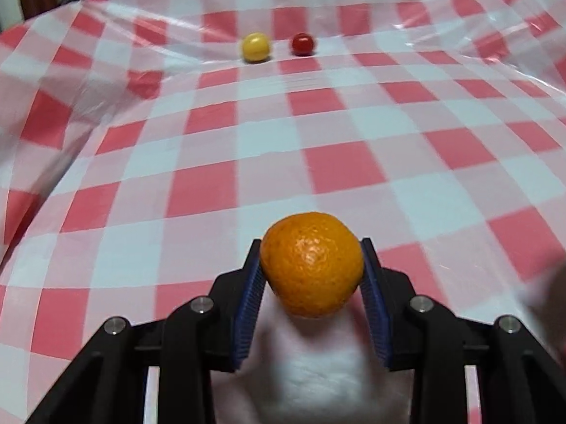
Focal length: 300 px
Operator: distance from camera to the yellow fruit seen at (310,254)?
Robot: 0.091 meters.
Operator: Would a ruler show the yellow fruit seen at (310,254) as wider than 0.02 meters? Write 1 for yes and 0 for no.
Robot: 1
